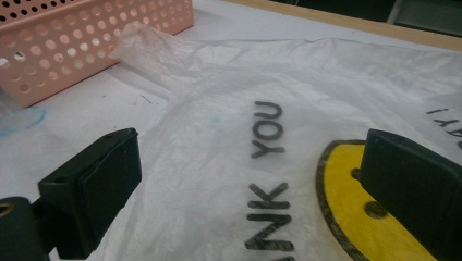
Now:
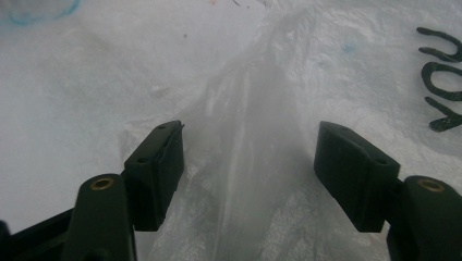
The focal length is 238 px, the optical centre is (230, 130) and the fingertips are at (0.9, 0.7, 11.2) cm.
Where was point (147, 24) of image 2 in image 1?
[90, 123]
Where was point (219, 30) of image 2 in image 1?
[137, 120]
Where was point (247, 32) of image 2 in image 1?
[154, 118]
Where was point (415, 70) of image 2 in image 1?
[249, 126]
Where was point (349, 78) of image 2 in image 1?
[210, 135]
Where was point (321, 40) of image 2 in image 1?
[196, 115]
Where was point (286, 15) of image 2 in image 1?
[176, 104]
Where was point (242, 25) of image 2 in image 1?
[150, 114]
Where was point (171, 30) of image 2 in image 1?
[106, 125]
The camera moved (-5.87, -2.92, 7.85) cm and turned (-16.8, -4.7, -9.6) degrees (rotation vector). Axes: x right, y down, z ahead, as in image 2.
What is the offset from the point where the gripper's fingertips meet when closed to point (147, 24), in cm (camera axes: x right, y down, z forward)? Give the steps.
Same point in image 1: (90, 123)
Lens distortion: small
Corrected for the turn = (90, 123) rotated by (16.8, 4.7, 9.6) degrees = (116, 30)
Disparity in x = 116 - 147 = -31 px
Pixels from centre = 116 - 230 = -114 px
Depth = (focal length * move right - pixels from centre * move ahead) / disparity = (238 * (-5.87) - (-114) * 7.85) / (-31) = (-1397.06 - (-894.9)) / (-31) = -502.16 / (-31) = 16.2 cm
Right of the camera = (x - centre x) * depth / focal length = (147 - 230) * 16.2 / 238 = -5.6 cm
Down from the camera = (y - centre y) * depth / focal length = (24 - 130) * 16.2 / 238 = -7.2 cm
From the fingertips = (right, down, depth) - fingertips = (-5.6, -7.2, 16.2) - (0.9, 0.7, 11.2) = (-6.5, -7.9, 5.0) cm
If I closed now, would that point be between the fingertips? no
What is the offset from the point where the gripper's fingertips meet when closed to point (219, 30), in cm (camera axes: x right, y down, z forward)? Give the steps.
Same point in image 1: (137, 120)
Lens distortion: small
Corrected for the turn = (137, 120) rotated by (16.8, 4.7, 9.6) degrees = (163, 34)
Disparity in x = 163 - 219 = -56 px
Pixels from centre = 163 - 230 = -67 px
Depth = (focal length * move right - pixels from centre * move ahead) / disparity = (238 * (-5.87) - (-67) * 7.85) / (-56) = (-1397.06 - (-525.95)) / (-56) = -871.11 / (-56) = 15.6 cm
Right of the camera = (x - centre x) * depth / focal length = (219 - 230) * 15.6 / 238 = -0.7 cm
Down from the camera = (y - centre y) * depth / focal length = (30 - 130) * 15.6 / 238 = -6.6 cm
From the fingertips = (right, down, depth) - fingertips = (-0.7, -6.6, 15.6) - (0.9, 0.7, 11.2) = (-1.6, -7.3, 4.4) cm
If I closed now, would that point be between the fingertips? no
